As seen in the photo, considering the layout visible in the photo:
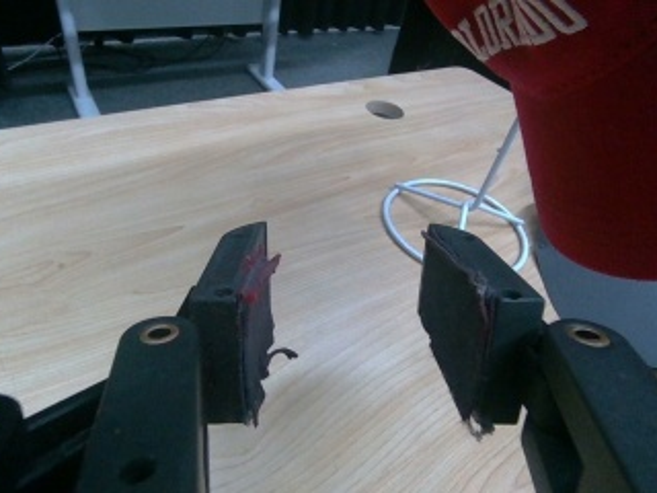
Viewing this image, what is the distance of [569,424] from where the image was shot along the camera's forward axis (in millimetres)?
63

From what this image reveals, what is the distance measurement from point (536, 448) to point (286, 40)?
2.51 m

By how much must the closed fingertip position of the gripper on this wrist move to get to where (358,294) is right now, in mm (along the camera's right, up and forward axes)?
(17, -30, 223)

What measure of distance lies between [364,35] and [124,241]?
2583 millimetres

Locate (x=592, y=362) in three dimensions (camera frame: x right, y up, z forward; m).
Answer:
(0.038, -0.017, 0.066)

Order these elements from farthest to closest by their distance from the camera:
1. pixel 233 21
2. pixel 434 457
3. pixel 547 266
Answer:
1. pixel 233 21
2. pixel 547 266
3. pixel 434 457

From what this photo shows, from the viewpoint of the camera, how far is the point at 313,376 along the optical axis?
279 mm

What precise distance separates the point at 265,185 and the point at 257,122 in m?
0.12

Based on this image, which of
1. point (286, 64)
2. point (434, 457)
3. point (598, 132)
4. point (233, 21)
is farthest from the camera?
point (286, 64)

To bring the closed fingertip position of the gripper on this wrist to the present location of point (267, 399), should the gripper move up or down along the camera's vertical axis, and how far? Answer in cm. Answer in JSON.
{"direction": "down", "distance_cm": 8.5}

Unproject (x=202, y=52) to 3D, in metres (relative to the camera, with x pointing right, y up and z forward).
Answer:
(-0.584, 0.897, 2.015)

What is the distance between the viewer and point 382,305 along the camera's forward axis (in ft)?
1.10

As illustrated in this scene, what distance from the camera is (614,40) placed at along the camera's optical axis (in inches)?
5.37

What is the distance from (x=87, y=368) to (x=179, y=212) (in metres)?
0.15

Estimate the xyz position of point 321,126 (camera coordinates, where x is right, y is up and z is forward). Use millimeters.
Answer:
(-9, 139, 516)

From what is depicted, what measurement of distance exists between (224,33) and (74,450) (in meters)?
2.35

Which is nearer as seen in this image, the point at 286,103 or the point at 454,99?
the point at 286,103

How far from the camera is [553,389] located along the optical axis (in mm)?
69

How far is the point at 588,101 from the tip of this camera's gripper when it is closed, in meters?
0.11

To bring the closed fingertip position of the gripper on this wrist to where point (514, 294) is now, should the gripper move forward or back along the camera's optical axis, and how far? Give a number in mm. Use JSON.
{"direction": "back", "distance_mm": 34}

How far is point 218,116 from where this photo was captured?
48.9cm

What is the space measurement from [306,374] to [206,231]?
0.483ft

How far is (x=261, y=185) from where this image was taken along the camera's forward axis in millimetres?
413

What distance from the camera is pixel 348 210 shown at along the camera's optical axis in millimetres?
409

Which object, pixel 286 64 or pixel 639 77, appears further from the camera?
pixel 286 64

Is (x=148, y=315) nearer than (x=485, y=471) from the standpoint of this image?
No

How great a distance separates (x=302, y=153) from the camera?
46.7cm
